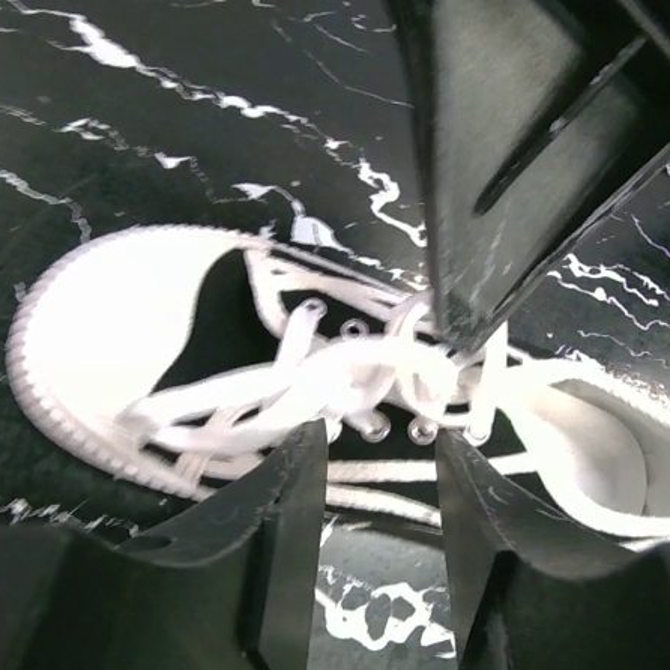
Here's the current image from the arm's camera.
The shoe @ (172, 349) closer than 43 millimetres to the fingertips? No
